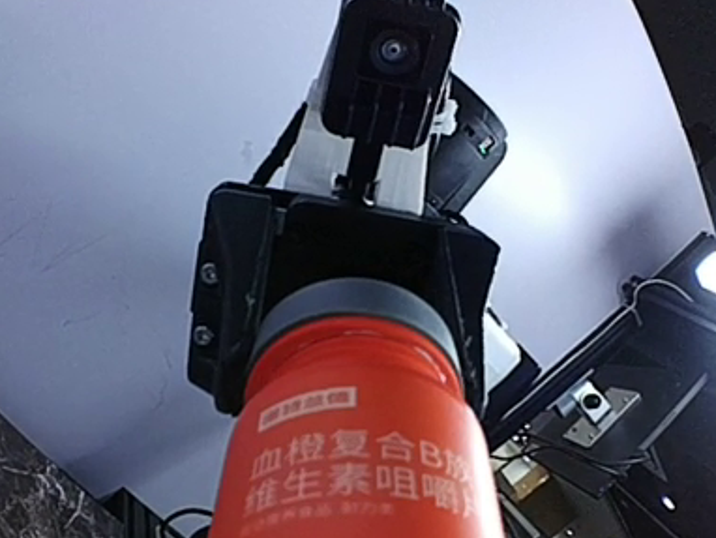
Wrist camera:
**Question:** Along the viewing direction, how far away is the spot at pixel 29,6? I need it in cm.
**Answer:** 59.0 centimeters or so.

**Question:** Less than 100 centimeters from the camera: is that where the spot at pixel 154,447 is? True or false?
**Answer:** true

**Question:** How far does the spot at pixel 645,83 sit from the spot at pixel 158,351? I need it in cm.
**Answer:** Looks like 74.8 centimeters.

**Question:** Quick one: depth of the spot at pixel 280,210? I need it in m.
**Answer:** 0.208 meters.

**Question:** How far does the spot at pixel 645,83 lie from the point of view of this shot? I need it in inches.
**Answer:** Somewhere near 32.9 inches.

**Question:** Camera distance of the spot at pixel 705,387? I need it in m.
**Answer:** Roughly 0.785 meters from the viewpoint.

